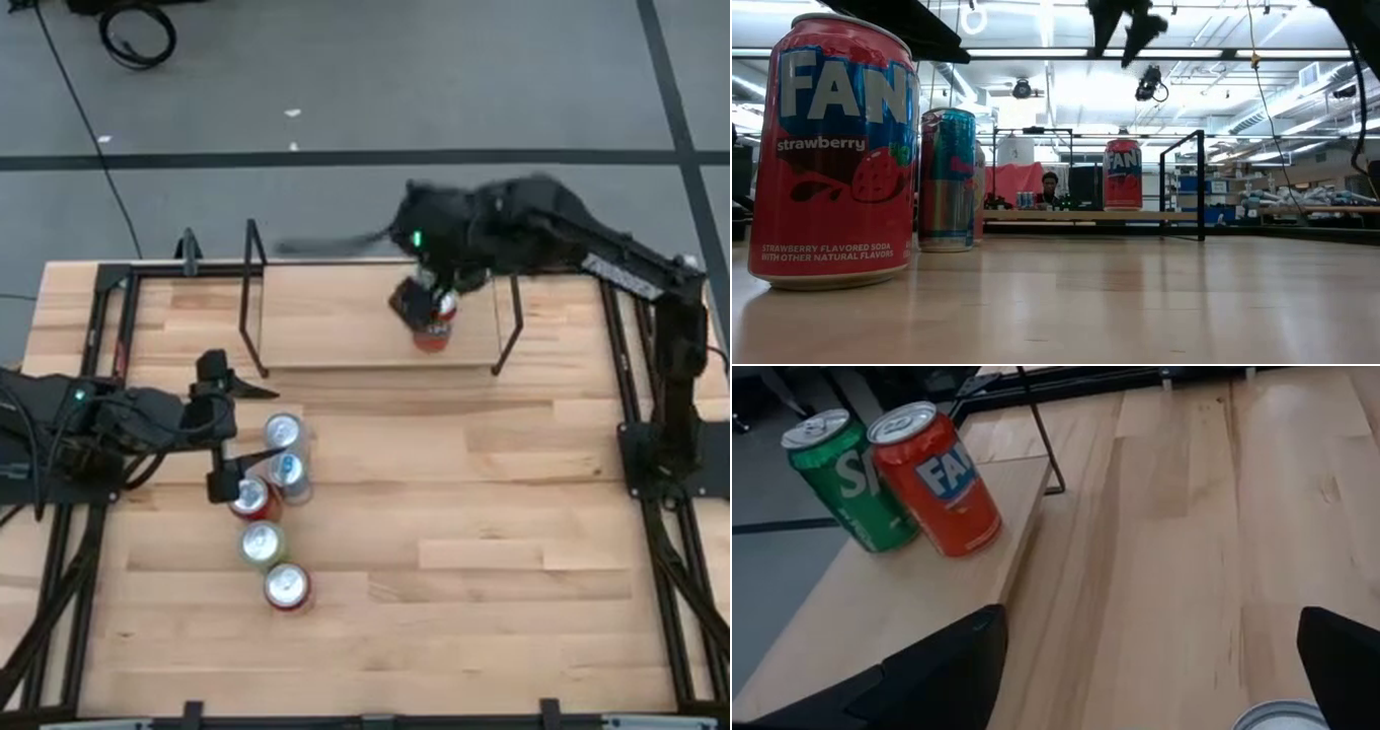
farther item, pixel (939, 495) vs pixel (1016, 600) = Pixel (1016, 600).
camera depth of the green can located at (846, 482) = 404 mm.
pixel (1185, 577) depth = 393 mm.
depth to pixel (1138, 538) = 444 mm.
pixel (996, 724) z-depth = 356 mm.
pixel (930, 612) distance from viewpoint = 394 mm.
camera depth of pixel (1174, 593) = 386 mm.
